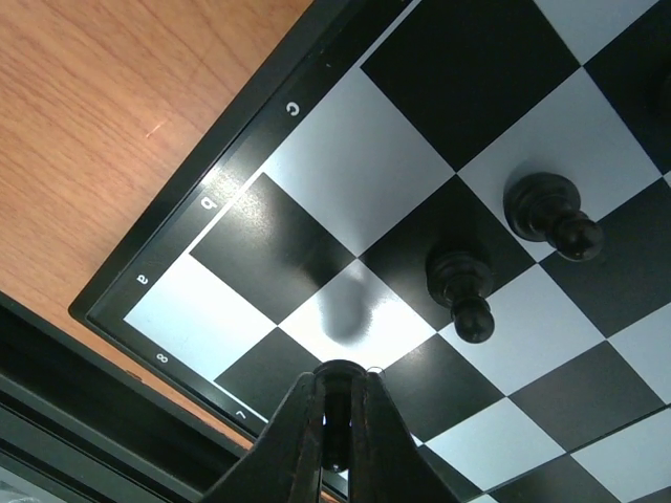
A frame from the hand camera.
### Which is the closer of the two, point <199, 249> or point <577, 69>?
Point <577, 69>.

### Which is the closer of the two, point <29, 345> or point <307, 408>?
Point <307, 408>.

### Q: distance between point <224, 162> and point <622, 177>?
9.0 centimetres.

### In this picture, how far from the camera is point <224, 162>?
9.6 centimetres.

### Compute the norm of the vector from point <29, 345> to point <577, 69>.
21.4 centimetres.

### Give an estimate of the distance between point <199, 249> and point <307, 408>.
5.4 centimetres.

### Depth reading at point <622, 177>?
9.0 centimetres.

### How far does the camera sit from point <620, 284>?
10.1 centimetres.

